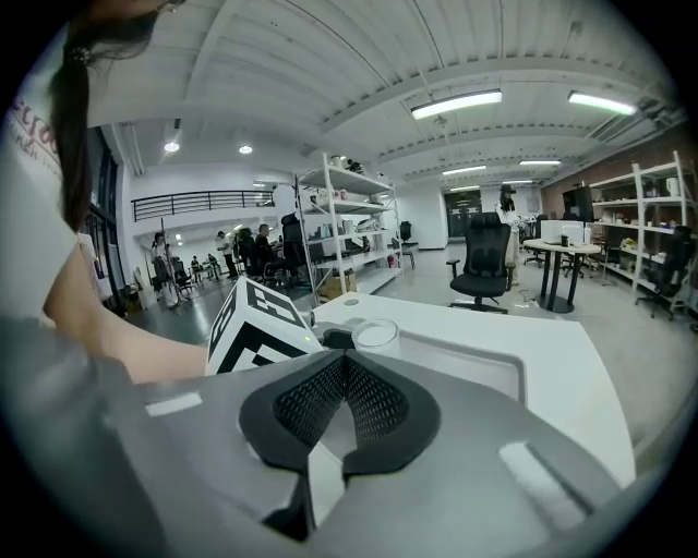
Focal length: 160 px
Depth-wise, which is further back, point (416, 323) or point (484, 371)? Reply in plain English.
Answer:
Point (416, 323) is deeper.
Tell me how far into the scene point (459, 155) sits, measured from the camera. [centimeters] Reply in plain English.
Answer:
That's 266 cm.
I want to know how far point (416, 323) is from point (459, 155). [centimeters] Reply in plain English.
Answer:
I get 416 cm.
